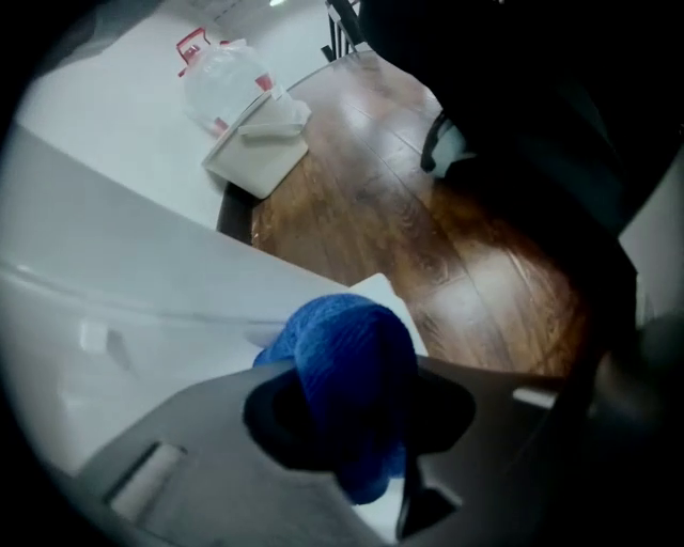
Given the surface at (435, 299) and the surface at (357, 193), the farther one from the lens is the surface at (357, 193).
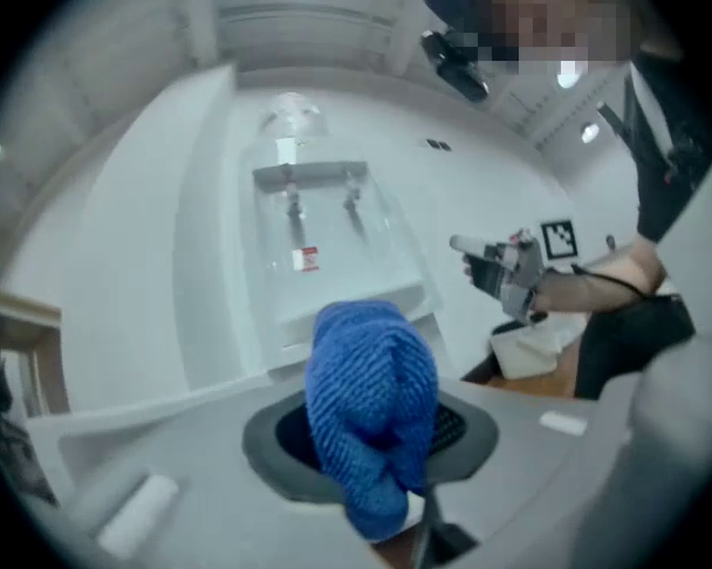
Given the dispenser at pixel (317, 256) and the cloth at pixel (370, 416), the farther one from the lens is the dispenser.
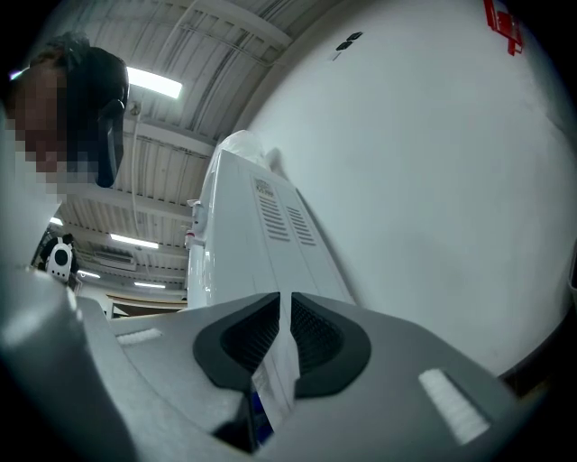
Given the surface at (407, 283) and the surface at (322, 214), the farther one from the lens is the surface at (322, 214).
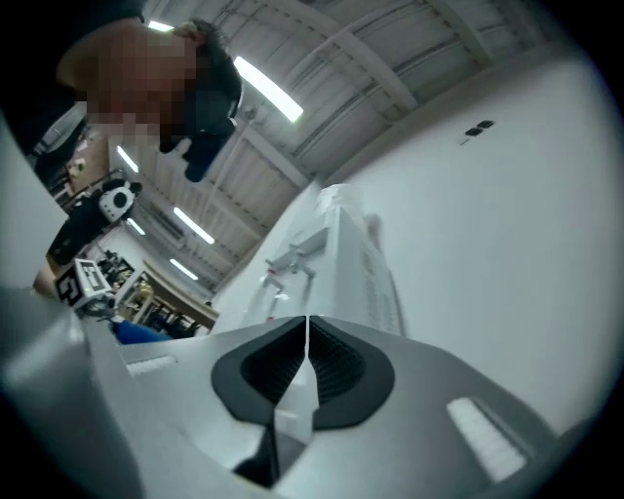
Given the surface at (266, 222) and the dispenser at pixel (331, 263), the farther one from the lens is the surface at (266, 222).
